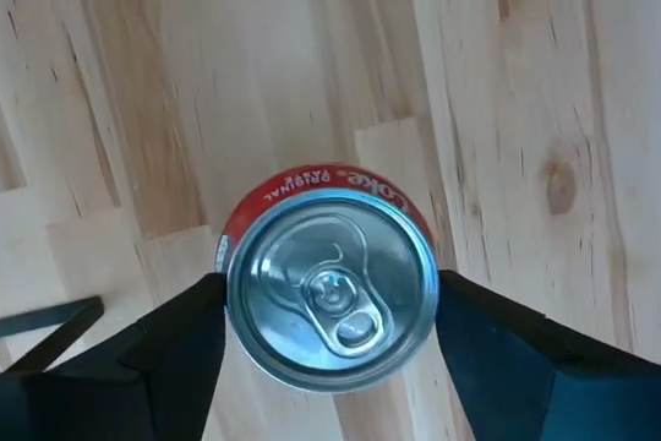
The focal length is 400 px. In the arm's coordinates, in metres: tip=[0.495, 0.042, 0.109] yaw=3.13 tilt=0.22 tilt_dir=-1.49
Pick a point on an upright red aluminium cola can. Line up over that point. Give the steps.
Upright red aluminium cola can: at (329, 290)
Going straight down, the gripper lands at: (329, 293)
Offset right in the picture ≈ 0.000 m
Offset up in the picture ≈ 0.003 m
Picture right, in the arm's axes = (cos(yaw), sin(yaw)) = (cos(3.13), sin(3.13)) = (-1.000, 0.012)
Picture up, in the arm's axes = (-sin(yaw), cos(yaw)) = (-0.012, -1.000)
Move = offset right × picture right + offset up × picture up = 0.000 × (-1.000, 0.012) + 0.003 × (-0.012, -1.000) = (0.000, -0.003) m
Target = tip + move = (0.495, 0.042) + (0.000, -0.003) = (0.495, 0.039) m
Length of the move = √(0.000² + (-0.003)²) = 0.003 m
Lined up to begin with (within 0.02 m)? 0.003 < 0.02, so yes
